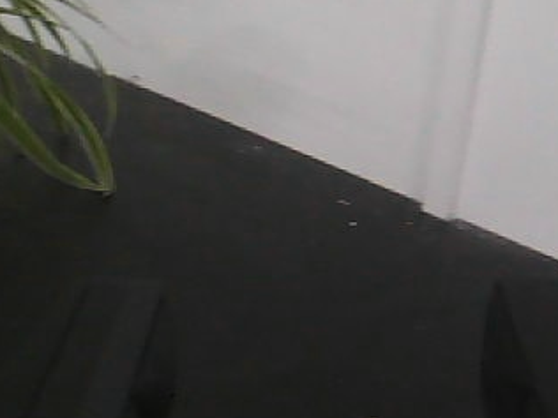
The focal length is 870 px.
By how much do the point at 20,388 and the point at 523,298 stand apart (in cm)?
5.7

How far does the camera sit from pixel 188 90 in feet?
3.099

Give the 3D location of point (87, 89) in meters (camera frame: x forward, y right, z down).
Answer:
(0.967, -0.211, -0.133)

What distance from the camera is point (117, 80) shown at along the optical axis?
100.4 centimetres

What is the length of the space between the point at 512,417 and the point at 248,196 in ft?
2.195

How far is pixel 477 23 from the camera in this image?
703 mm

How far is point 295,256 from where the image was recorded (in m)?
0.684

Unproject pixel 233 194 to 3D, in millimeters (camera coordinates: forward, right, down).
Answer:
(768, -39, -12)

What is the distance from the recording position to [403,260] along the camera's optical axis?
2.291 feet

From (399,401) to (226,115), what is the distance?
0.452m

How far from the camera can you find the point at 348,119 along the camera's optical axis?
32.23 inches

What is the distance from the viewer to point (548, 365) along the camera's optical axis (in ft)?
0.308

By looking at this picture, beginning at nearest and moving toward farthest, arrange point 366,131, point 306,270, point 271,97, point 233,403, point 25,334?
point 233,403
point 25,334
point 306,270
point 366,131
point 271,97

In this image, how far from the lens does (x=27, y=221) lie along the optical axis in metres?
0.691

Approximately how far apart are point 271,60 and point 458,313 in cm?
34.1

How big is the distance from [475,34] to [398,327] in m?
0.258

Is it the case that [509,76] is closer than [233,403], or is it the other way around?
[233,403]

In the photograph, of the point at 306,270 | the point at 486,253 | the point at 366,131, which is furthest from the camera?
the point at 366,131

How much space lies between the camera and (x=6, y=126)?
0.712 meters

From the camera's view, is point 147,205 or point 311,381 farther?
point 147,205

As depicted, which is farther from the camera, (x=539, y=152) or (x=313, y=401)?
(x=539, y=152)

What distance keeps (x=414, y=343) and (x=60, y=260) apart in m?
0.258

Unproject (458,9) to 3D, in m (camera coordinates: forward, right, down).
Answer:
(0.710, 0.150, -0.167)
